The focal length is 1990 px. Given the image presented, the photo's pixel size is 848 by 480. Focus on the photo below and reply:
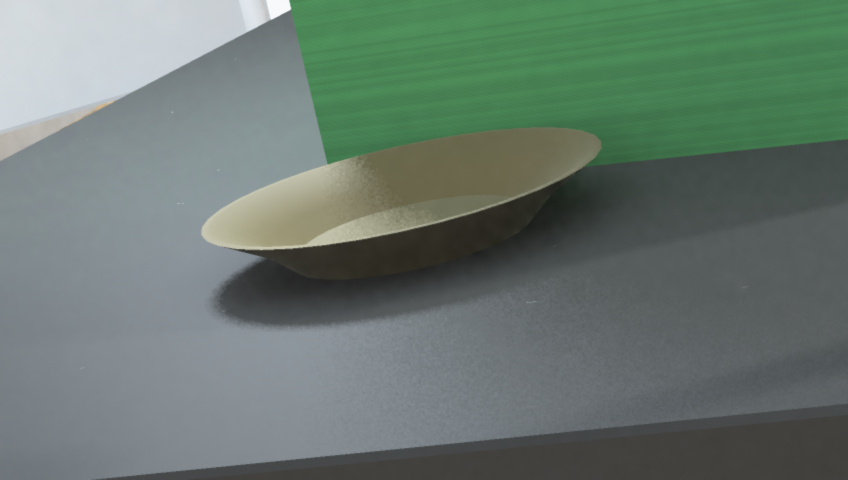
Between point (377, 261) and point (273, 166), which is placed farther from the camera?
point (273, 166)

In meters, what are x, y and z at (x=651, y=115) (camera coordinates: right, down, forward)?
(0.087, -0.047, 0.759)

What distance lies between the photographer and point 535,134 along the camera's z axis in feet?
2.493

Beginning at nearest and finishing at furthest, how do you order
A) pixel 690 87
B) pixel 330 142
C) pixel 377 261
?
pixel 377 261 → pixel 690 87 → pixel 330 142

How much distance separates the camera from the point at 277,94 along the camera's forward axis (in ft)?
3.726

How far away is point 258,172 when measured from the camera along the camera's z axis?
0.917 meters

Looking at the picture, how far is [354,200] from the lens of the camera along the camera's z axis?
2.517ft

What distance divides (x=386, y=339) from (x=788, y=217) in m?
0.138

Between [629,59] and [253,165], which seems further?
[253,165]

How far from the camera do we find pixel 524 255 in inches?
26.27

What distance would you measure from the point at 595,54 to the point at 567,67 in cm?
1.3

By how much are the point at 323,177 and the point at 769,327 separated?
0.278 meters

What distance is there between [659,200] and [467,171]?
0.095 m

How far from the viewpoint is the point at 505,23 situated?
2.541 feet

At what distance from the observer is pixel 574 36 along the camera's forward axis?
0.763 metres

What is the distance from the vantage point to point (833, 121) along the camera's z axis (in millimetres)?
727

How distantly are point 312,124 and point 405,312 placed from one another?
392 mm

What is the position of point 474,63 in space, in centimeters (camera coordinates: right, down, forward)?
(2.0, -7.0, 78.6)

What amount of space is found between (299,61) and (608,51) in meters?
0.514

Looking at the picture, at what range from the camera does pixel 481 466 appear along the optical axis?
500 mm

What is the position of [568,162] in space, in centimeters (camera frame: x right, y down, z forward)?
(5.2, -2.8, 72.0)

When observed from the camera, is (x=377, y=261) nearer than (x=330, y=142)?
Yes

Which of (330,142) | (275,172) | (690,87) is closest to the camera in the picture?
(690,87)
